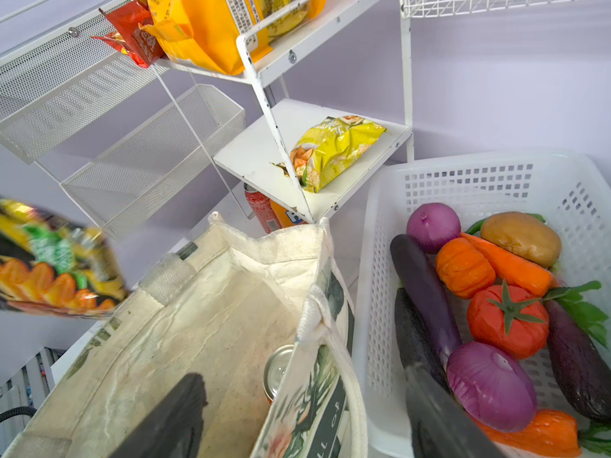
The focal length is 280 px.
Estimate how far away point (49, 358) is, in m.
0.572
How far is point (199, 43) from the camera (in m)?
0.213
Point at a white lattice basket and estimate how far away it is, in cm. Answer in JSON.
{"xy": [554, 181], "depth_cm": 37.3}
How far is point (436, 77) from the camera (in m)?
0.457
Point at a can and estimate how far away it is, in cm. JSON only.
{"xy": [278, 361], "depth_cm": 30.0}
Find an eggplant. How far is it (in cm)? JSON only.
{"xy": [413, 268], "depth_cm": 37.7}
